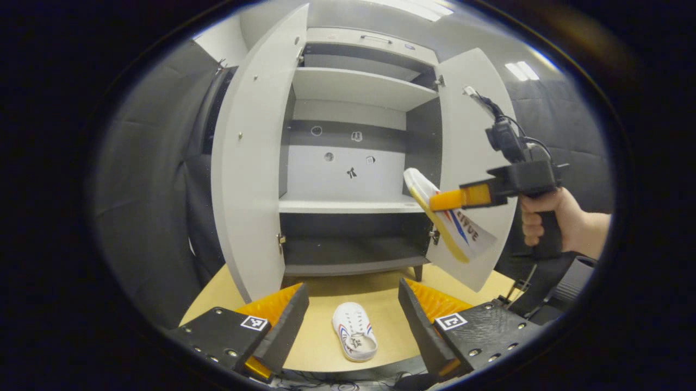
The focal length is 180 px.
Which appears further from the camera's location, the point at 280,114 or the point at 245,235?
the point at 280,114

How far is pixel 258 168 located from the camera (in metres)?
0.243

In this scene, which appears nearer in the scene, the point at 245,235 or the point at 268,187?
the point at 245,235

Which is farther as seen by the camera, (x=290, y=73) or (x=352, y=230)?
(x=352, y=230)

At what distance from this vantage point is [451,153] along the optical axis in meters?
0.423

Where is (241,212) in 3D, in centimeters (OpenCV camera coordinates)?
(-13.4, 2.2, 18.5)

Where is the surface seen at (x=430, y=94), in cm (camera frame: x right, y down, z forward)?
(27.8, -39.7, 44.5)

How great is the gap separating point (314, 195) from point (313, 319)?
48.5 centimetres

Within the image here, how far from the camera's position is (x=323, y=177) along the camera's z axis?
2.124 ft

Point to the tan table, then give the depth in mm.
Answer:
[321, 304], 410 mm

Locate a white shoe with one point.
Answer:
(354, 331)

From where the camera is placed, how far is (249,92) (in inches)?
5.81

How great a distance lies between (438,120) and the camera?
1.522ft

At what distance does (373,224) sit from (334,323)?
47.4 cm

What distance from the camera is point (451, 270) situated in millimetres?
392

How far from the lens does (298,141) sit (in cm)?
59.5

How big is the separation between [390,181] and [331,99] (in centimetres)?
45.2

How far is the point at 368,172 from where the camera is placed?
679 millimetres

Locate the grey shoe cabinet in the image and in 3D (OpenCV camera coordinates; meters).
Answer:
[356, 87], at (0.024, -0.416, 0.472)

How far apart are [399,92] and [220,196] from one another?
2.006ft
